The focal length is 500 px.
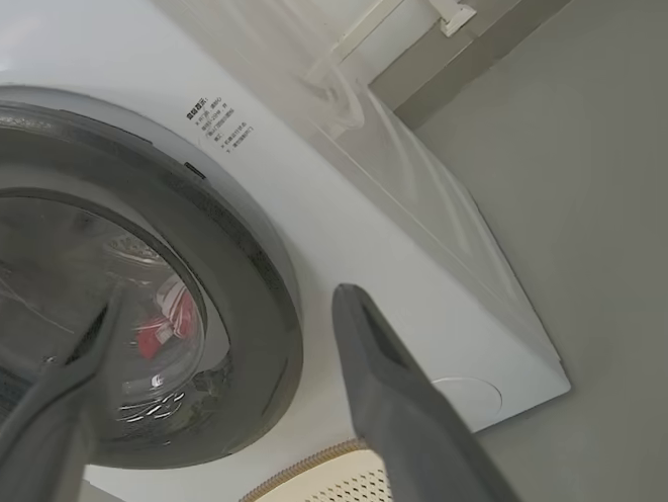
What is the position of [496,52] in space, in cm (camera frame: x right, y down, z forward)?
(30.4, -37.9, 100.5)

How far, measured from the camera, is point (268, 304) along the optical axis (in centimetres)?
39.2

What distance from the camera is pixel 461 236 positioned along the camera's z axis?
21.99 inches

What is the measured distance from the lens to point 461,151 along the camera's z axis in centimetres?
94.2

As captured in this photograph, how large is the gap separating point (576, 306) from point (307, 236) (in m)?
0.36

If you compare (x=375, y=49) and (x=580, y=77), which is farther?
(x=375, y=49)

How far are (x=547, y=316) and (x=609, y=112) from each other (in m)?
0.33

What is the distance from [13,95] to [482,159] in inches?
29.29

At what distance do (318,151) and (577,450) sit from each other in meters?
0.38

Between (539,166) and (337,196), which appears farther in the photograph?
(539,166)

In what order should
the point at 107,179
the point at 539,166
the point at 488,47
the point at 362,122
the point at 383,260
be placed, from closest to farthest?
the point at 107,179
the point at 383,260
the point at 362,122
the point at 539,166
the point at 488,47

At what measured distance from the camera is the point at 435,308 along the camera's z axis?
0.46 m

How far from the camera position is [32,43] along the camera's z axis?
0.30m

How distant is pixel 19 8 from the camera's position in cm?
28.7

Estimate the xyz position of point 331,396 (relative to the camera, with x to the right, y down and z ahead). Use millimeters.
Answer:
(-4, 149, 532)

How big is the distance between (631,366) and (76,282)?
1.859 ft

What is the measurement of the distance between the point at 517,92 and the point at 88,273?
0.78 meters

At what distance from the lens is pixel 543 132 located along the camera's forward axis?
2.732 feet

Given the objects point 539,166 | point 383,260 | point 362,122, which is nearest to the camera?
point 383,260

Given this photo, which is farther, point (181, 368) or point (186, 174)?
point (181, 368)

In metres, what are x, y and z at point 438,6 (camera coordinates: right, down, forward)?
(0.200, -0.476, 0.998)

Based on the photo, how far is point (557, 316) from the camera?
624 mm

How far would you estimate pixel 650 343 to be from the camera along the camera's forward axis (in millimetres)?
544
